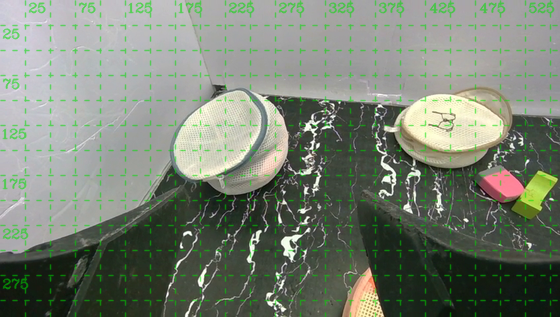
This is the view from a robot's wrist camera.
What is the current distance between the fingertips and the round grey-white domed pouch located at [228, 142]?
I estimate 288 millimetres.
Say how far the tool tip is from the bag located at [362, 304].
approx 245 millimetres
